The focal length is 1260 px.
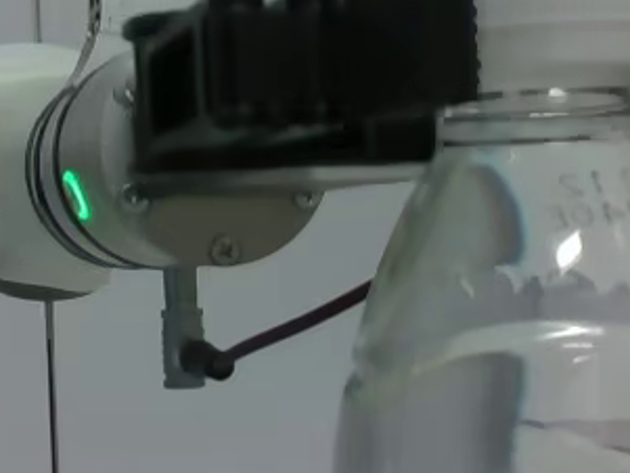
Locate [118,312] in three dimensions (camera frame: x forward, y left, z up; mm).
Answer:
(788, 123, -48)

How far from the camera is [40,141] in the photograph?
0.33 m

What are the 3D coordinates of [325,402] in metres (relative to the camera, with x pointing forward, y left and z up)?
(0.834, -0.006, -0.108)

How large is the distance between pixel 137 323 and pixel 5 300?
0.274 ft

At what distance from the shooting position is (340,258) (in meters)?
0.83

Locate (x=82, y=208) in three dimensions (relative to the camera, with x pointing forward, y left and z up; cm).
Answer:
(30.8, 5.7, 0.7)

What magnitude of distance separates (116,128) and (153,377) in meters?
0.52

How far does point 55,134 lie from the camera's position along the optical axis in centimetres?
31.8

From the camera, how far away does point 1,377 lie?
2.516ft

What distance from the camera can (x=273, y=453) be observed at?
0.83 m

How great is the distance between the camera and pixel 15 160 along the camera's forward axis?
34.1 centimetres

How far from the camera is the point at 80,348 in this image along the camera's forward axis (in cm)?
78.3

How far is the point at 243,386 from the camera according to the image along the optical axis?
2.679ft

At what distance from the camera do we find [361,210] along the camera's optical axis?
826 millimetres
